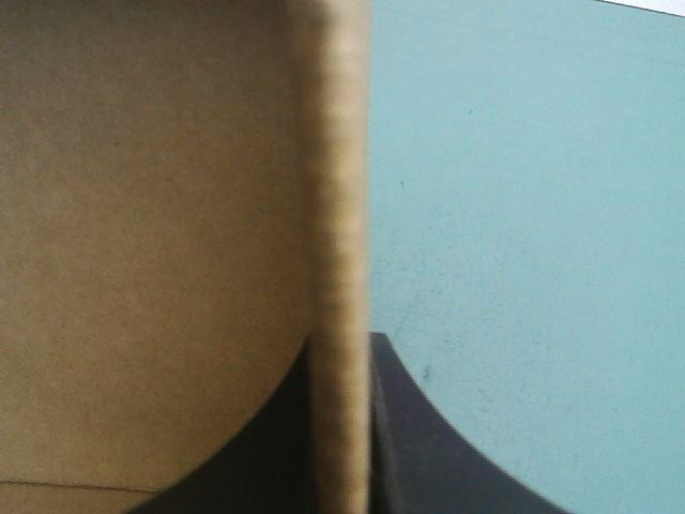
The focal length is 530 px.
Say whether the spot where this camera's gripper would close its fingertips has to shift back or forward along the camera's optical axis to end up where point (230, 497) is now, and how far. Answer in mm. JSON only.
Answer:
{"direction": "back", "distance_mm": 61}

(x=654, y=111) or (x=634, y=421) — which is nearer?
(x=634, y=421)

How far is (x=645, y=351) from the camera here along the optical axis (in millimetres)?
386

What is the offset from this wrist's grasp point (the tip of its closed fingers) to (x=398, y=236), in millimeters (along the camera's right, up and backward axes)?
(43, 29, -281)

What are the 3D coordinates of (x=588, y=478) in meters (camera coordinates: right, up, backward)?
(0.166, -0.165, -0.359)

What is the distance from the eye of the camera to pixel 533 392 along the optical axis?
0.374m

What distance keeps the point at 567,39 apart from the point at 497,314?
25.7 centimetres

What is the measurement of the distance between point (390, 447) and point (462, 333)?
322 mm

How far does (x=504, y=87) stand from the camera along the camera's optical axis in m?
0.450

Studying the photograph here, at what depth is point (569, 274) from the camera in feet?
1.317

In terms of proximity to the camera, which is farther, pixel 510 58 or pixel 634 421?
pixel 510 58

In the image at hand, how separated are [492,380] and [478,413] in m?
0.025

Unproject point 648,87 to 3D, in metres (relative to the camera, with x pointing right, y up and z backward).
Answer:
(0.262, 0.124, -0.456)

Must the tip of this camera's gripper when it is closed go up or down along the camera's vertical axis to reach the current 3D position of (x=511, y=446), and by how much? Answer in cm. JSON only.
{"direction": "down", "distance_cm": 11.3}

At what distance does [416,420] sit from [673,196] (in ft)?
1.408

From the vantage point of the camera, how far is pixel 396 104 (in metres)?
0.438

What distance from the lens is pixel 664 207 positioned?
16.60 inches

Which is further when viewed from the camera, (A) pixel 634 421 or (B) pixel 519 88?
(B) pixel 519 88

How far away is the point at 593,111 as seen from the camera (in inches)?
17.57

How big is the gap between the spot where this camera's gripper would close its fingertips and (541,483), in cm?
30.1

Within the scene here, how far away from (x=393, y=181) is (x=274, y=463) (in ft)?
1.173

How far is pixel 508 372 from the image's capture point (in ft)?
1.238

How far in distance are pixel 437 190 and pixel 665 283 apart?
184mm

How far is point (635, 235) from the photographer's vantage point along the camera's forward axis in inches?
16.27

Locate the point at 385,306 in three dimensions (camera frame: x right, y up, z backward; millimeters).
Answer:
(33, -55, -387)
